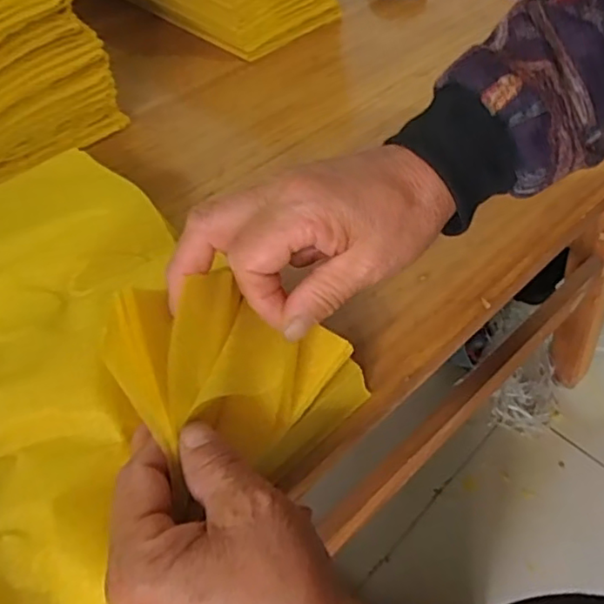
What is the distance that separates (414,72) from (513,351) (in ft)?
0.913

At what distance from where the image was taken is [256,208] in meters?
0.276

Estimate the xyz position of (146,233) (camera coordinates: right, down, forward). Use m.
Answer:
(-0.093, -0.044, 0.390)

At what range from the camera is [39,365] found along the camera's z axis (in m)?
0.311

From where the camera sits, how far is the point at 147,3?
645 mm

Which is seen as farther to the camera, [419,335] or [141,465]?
[419,335]

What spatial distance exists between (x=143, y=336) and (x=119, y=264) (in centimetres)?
10.7

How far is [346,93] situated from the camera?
0.508 m

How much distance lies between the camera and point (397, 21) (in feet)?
1.937

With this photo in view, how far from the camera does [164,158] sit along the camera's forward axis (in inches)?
19.34

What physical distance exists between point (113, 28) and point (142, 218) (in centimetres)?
36.9

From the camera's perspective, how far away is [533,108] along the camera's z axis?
0.866ft

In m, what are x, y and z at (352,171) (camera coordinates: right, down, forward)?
(0.024, -0.060, 0.267)

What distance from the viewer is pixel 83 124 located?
502mm

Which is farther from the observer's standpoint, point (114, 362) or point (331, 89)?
point (331, 89)

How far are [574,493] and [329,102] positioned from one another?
21.66 inches

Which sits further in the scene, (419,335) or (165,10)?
(165,10)

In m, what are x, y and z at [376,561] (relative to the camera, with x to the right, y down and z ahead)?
(0.091, 0.300, 0.717)

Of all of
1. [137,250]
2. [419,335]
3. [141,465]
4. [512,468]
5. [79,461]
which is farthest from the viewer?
[512,468]

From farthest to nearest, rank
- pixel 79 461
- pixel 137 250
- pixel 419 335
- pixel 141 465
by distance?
pixel 137 250, pixel 419 335, pixel 79 461, pixel 141 465

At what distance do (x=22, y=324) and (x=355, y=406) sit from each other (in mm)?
177

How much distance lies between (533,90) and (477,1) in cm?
39.4

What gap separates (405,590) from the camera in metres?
0.684
